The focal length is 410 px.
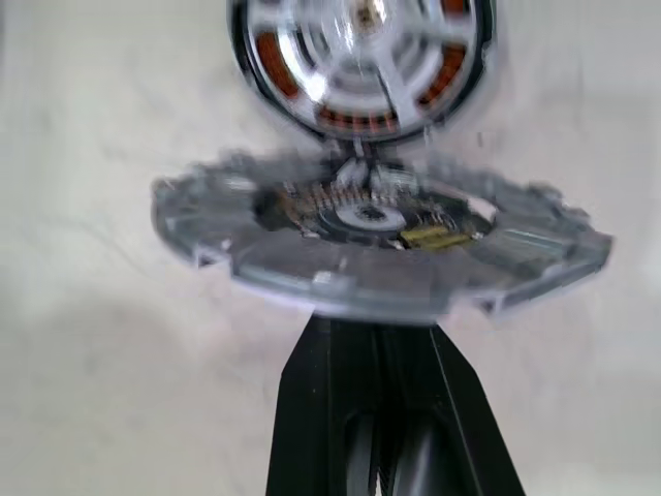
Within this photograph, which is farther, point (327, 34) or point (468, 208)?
point (327, 34)

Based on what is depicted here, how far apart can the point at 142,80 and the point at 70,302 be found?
100 mm

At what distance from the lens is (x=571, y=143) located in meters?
0.18

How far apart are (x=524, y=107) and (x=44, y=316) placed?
0.23m

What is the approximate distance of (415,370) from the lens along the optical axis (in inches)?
2.56

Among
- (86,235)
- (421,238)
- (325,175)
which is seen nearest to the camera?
(421,238)

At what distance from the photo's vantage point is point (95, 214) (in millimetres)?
173

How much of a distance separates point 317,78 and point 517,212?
83 mm

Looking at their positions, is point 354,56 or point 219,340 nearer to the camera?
point 354,56

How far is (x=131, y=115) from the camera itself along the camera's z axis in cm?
17.2

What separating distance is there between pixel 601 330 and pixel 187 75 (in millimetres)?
211

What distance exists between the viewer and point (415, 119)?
0.471 ft

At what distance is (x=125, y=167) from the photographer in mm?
173

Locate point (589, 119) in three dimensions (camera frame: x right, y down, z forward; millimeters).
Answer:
(115, -56, 176)

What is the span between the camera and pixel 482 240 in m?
0.09

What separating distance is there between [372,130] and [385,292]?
88mm

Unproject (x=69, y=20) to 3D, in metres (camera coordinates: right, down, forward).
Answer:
(-0.109, -0.096, 0.171)

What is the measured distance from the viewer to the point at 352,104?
14.3 centimetres

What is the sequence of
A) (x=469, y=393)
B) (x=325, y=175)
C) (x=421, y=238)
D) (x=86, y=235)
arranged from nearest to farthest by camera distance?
(x=469, y=393)
(x=421, y=238)
(x=325, y=175)
(x=86, y=235)

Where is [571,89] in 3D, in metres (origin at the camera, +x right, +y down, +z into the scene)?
(0.107, -0.069, 0.176)

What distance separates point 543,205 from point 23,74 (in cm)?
20.6

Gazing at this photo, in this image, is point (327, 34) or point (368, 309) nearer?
point (368, 309)

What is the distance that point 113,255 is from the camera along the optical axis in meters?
0.17
